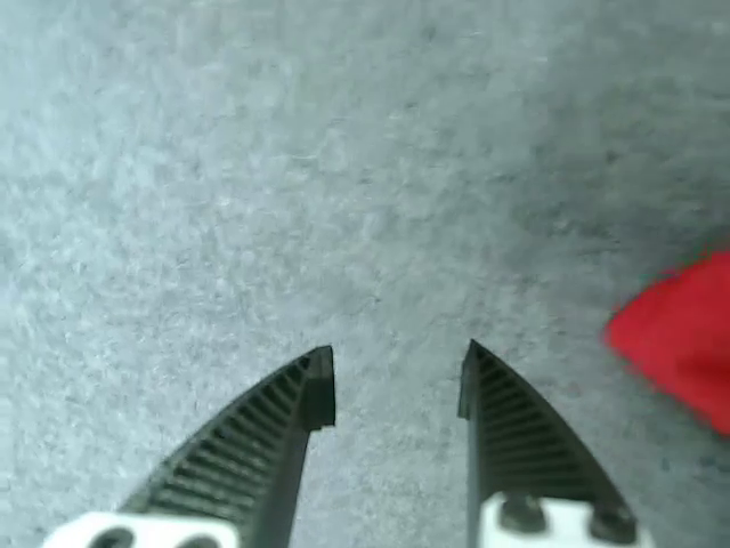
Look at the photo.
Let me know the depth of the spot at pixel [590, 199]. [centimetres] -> Looks like 25.5 centimetres.
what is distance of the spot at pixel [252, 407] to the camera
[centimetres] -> 10.6 centimetres.
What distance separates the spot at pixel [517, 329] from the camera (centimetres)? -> The depth is 26.1 centimetres.
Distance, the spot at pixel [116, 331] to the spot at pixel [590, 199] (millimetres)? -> roughly 265 millimetres
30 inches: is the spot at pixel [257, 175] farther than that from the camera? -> No
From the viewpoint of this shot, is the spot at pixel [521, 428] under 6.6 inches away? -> Yes
